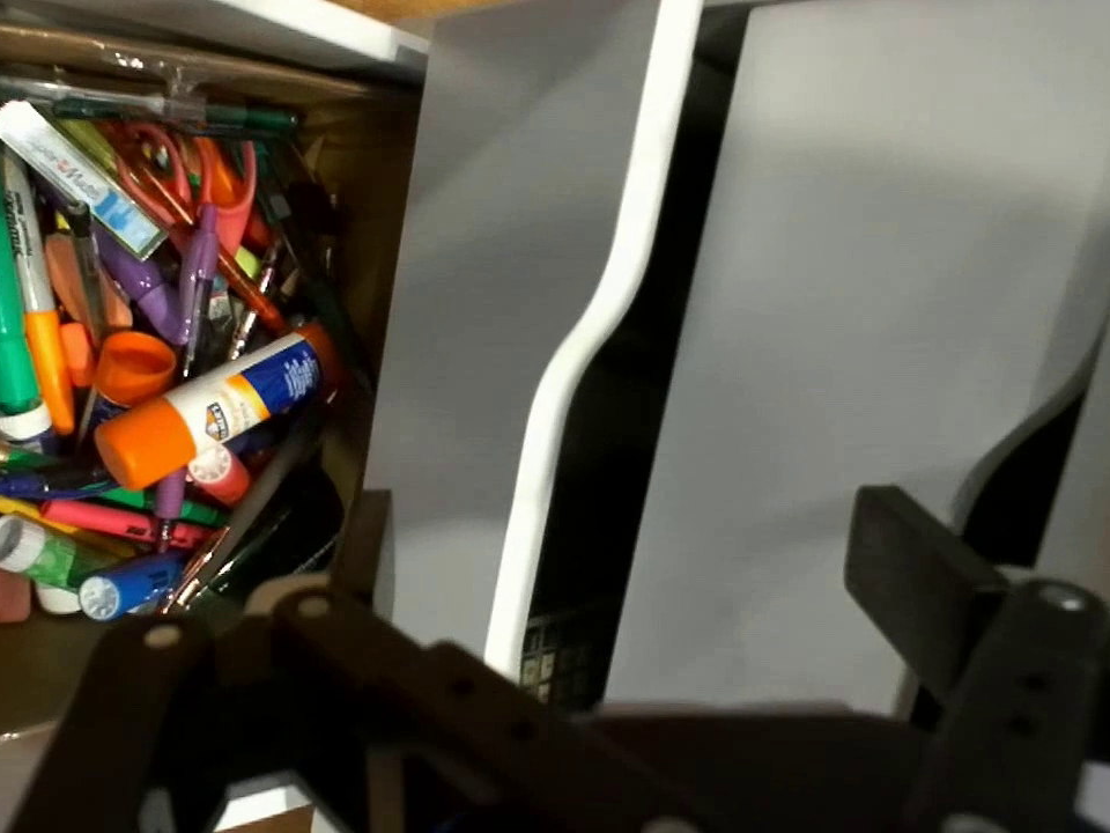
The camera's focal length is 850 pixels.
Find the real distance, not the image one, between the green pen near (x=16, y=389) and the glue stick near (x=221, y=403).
7.7 cm
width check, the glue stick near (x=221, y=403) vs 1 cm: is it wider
yes
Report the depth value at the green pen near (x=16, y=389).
31.9 cm
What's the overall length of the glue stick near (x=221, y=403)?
10.1 cm
